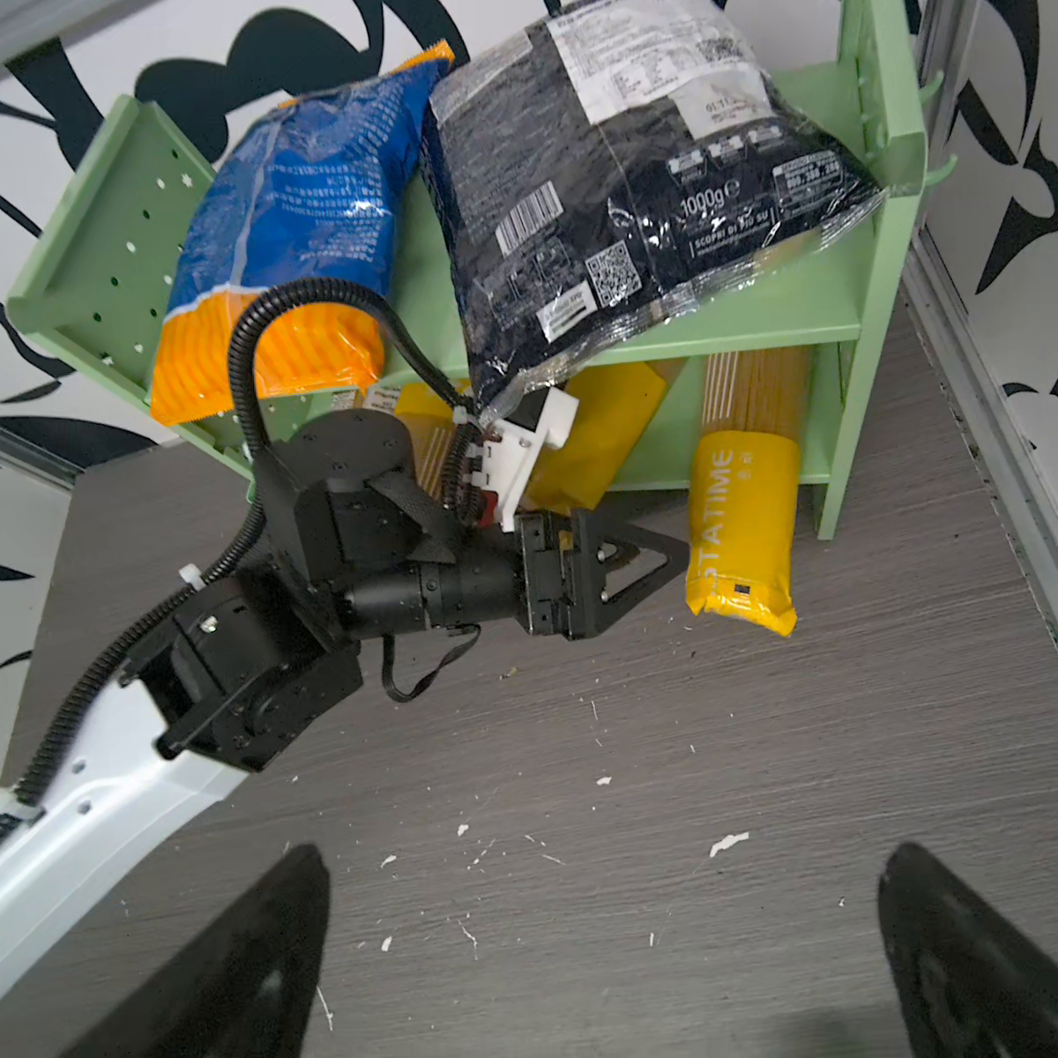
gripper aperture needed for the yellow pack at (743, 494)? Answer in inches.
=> That'd be about 2.7 inches.
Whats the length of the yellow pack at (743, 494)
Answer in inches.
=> I'd put the yellow pack at (743, 494) at 4.9 inches.
